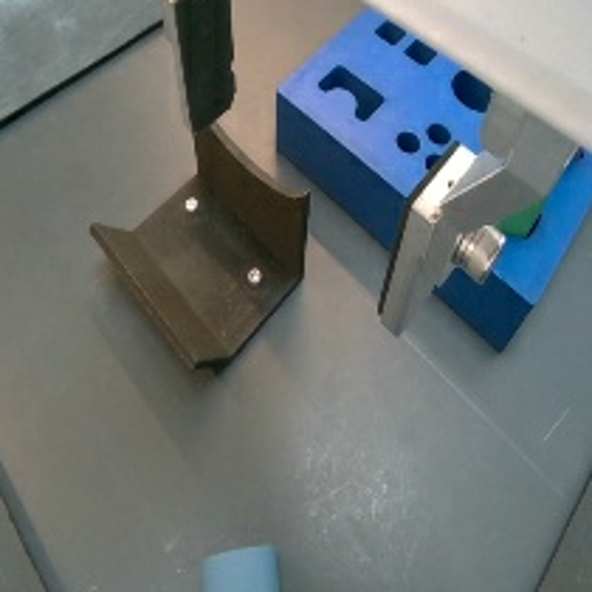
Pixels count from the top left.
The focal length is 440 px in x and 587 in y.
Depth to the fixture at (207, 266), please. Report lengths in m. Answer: 0.338
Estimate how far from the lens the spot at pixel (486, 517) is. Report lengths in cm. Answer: 27.9
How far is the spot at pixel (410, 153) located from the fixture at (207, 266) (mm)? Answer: 176
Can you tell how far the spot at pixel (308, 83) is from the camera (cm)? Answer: 36.6
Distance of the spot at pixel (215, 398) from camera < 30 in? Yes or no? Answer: yes
